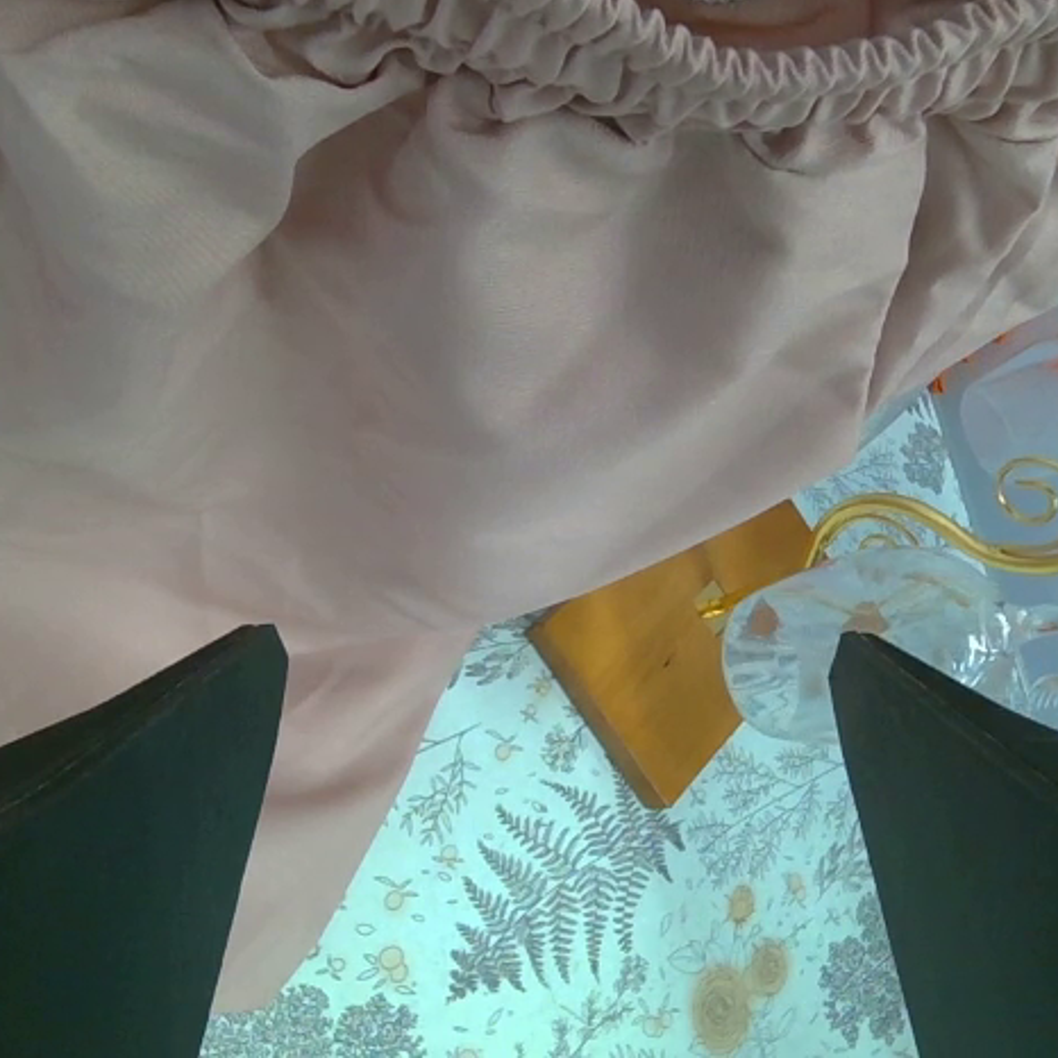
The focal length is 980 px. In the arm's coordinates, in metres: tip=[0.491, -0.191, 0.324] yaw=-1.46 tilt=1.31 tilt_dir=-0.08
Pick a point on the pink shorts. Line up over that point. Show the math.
Pink shorts: pixel (289, 357)
Where the gripper would land: (124, 805)
Offset right in the picture ≈ -0.026 m (as if seen from straight overhead; perspective puts the point's pixel right of the landing spot)
Offset up in the picture ≈ 0.077 m
Picture right, in the arm's axes = (cos(yaw), sin(yaw)) = (cos(-1.46), sin(-1.46)) = (0.111, -0.994)
Picture up, in the arm's axes = (-sin(yaw), cos(yaw)) = (0.994, 0.111)
Move = offset right · picture right + offset up · picture up = -0.026 · (0.111, -0.994) + 0.077 · (0.994, 0.111) = (0.074, 0.034) m
Target = tip + move = (0.491, -0.191) + (0.074, 0.034) = (0.565, -0.157) m
Length of the move = √(0.074² + 0.034²) = 0.081 m
Lined up already (within 0.02 m)? 0.081 ≥ 0.02, so no
